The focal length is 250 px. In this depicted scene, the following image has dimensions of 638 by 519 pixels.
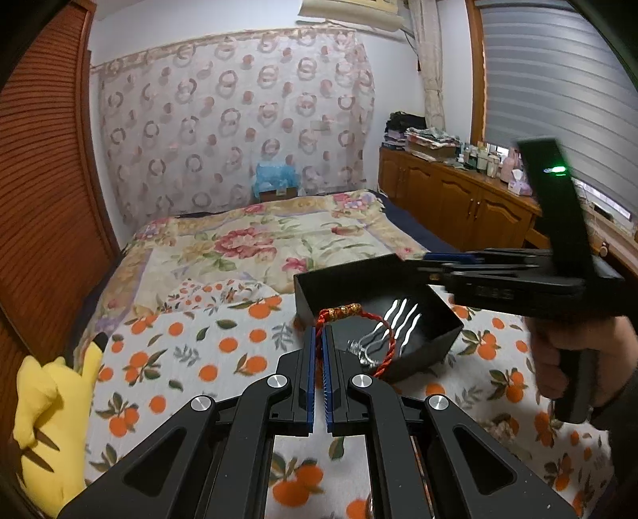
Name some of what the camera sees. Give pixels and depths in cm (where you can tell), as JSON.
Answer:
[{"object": "red braided cord bracelet", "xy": [383, 339]}, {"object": "open black box", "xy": [435, 343], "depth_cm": 18.6}]

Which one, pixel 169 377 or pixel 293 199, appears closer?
pixel 169 377

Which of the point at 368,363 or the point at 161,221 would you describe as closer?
the point at 368,363

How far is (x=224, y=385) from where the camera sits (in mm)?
209

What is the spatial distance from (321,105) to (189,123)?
1.058m

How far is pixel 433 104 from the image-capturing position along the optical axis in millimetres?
1542

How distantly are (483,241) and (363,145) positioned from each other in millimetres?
1324

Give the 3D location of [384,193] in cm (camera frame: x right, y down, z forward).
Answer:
(62.1, -74.8, 219.6)

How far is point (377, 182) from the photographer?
2210mm

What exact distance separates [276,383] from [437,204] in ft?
5.853

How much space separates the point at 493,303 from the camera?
11.7 cm

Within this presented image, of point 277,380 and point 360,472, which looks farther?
point 360,472

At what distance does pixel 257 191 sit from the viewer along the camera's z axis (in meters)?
1.836

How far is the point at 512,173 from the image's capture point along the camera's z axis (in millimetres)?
984

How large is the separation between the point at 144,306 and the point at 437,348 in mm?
794

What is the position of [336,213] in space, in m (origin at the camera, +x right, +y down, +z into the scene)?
(0.091, -0.304, 1.253)

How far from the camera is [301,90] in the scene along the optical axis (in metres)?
1.564

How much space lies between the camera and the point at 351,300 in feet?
0.955
